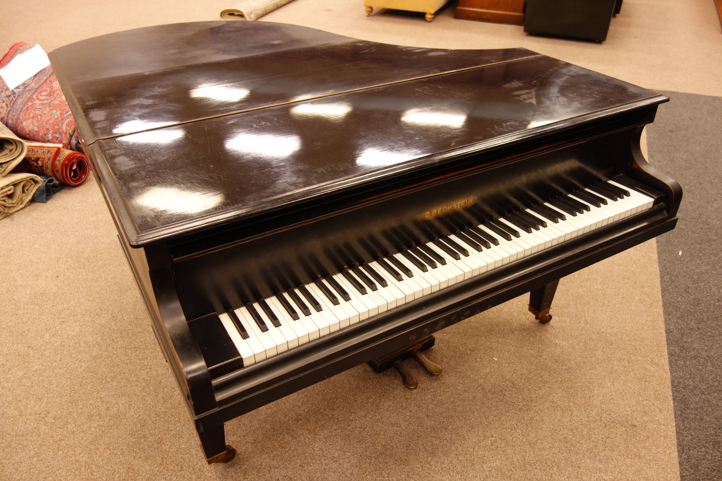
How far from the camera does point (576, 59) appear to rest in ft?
18.0

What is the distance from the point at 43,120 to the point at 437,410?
3.51 meters

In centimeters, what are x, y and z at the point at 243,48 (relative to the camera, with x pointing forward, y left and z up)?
(265, 64, 104)

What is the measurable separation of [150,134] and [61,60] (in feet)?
4.73

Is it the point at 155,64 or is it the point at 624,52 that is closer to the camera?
the point at 155,64

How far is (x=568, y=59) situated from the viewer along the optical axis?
548cm

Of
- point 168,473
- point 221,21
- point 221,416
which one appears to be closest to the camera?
point 221,416

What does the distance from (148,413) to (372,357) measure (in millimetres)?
1201

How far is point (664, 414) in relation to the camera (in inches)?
81.7

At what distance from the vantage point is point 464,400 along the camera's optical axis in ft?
7.02

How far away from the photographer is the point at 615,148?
1.92 m

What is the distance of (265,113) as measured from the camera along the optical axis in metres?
1.76

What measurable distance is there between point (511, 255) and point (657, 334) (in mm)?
1374

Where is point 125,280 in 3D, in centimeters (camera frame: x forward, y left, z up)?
(280, 135, -23)

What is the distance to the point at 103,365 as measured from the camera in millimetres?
2312

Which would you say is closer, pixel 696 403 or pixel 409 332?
pixel 409 332

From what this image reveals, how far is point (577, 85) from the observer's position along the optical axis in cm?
199

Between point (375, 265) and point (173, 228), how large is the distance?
639 mm

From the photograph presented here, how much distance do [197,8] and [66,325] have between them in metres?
6.22

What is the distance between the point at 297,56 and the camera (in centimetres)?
245

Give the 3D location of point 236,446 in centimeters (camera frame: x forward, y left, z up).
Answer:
(196, 50, -83)

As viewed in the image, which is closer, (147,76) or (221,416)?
(221,416)

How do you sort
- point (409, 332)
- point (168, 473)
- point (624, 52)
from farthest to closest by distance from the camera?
point (624, 52)
point (168, 473)
point (409, 332)
